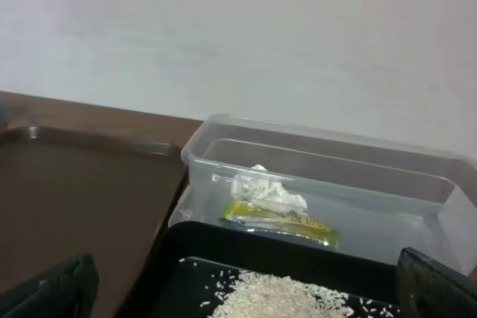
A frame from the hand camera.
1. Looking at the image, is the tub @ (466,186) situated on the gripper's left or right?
Right.
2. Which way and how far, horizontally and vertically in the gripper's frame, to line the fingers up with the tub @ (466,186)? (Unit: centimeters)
Right 25.4 centimeters, then down 9.1 centimeters.
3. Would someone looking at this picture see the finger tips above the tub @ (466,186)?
No.
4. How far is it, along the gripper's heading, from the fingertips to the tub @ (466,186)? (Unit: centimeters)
22.9 centimeters.
